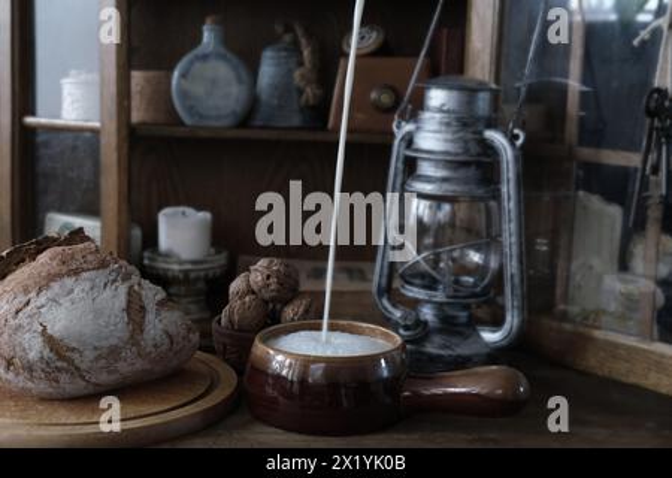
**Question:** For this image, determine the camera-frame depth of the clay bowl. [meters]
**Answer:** 1.03 m

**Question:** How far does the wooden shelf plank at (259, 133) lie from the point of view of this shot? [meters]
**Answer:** 1.34 m

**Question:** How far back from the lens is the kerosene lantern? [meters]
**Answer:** 1.24 m

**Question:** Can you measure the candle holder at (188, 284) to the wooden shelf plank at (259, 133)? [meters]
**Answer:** 0.17 m

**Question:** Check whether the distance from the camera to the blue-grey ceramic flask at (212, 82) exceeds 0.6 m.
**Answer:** yes

